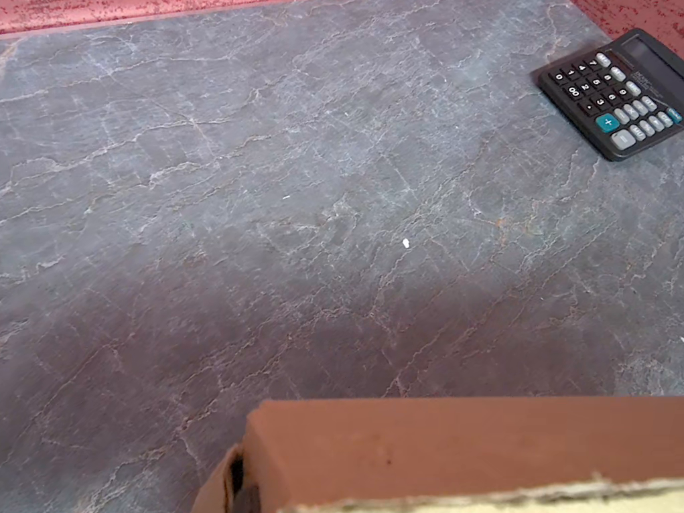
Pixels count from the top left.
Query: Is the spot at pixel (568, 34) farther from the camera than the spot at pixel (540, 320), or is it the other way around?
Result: spot at pixel (568, 34)
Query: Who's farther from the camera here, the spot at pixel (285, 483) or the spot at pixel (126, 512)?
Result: spot at pixel (126, 512)
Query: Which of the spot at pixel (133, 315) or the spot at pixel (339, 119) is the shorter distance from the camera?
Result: spot at pixel (133, 315)
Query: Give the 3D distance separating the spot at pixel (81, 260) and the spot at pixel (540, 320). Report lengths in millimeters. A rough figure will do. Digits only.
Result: 332
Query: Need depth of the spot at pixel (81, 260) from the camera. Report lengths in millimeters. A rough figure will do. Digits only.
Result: 267
